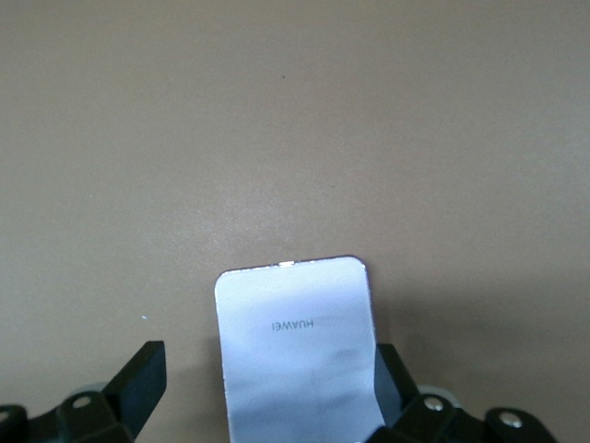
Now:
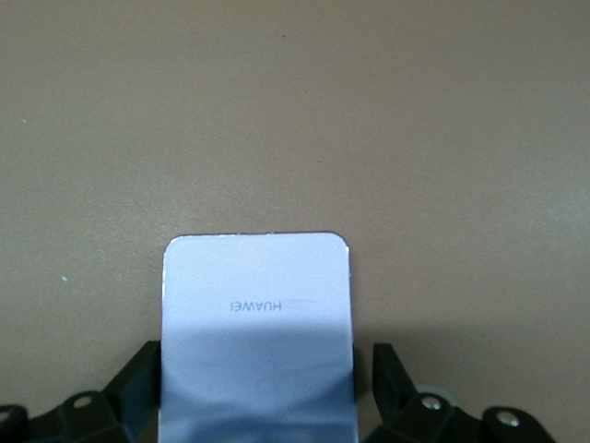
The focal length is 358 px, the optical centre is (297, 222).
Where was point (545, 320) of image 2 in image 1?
[564, 301]
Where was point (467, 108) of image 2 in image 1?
[465, 109]
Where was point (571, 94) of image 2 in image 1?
[572, 73]
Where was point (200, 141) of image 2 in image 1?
[228, 187]
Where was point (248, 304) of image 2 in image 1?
[286, 323]
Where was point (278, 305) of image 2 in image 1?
[311, 323]
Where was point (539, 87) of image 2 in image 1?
[537, 73]
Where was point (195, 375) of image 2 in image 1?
[254, 384]
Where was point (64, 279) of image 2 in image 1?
[144, 317]
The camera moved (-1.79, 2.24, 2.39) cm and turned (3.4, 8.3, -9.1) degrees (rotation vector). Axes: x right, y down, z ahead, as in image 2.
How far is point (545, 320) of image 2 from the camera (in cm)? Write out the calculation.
Match in image 1: (564, 301)
Lens distortion: small
Without the rotation = (564, 301) rotated by (-3.4, -8.3, 9.1) degrees = (479, 350)
Shift in x = 479 − 545 = -66 px
Pixels from centre = 479 − 297 = 182 px
Depth = (focal length × move right − pixels from centre × move ahead) / shift = (358 × (-1.79) − 182 × 2.39) / (-66) = (-640.82 − 434.98) / (-66) = -1075.8 / (-66) = 16.3 cm
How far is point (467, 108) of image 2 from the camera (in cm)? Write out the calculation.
Match in image 1: (465, 109)
Lens distortion: small
Without the rotation = (465, 109) rotated by (-3.4, -8.3, 9.1) degrees = (416, 159)
Shift in x = 416 − 467 = -51 px
Pixels from centre = 416 − 297 = 119 px
Depth = (focal length × move right − pixels from centre × move ahead) / shift = (358 × (-1.79) − 119 × 2.39) / (-51) = (-640.82 − 284.41) / (-51) = -925.23 / (-51) = 18.1 cm
